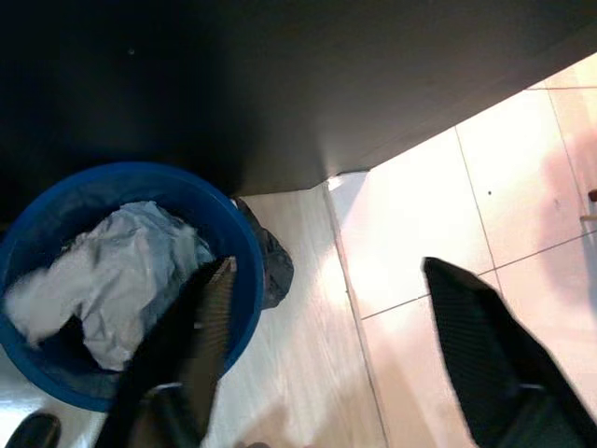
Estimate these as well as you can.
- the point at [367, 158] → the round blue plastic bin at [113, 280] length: 49.8 centimetres
